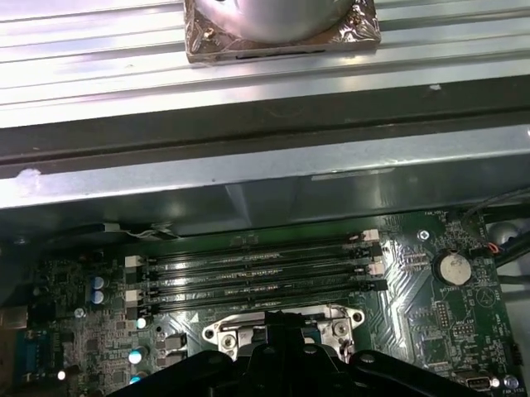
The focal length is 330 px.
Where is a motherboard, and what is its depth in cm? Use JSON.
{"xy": [118, 313], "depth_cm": 21.2}
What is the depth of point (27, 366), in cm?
19.6
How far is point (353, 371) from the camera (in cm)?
10.6
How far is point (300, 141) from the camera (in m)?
0.075
